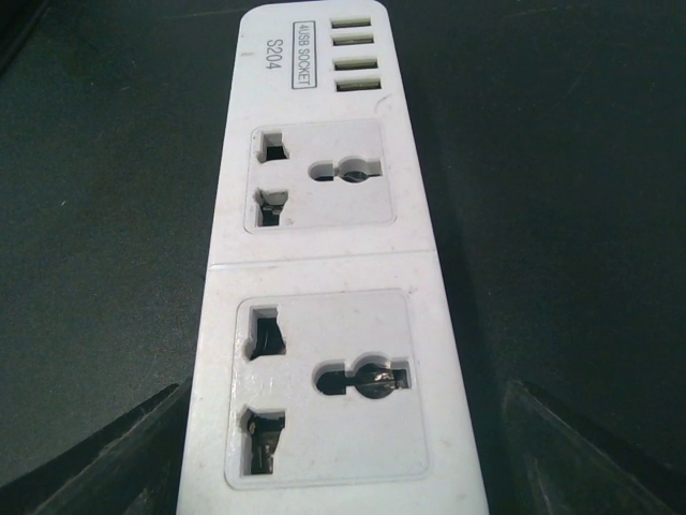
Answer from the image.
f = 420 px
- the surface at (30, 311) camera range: 12 centimetres
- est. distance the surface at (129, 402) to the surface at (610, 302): 13 centimetres
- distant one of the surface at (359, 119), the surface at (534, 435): the surface at (359, 119)
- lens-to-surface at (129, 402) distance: 10 centimetres
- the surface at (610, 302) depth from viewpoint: 11 centimetres
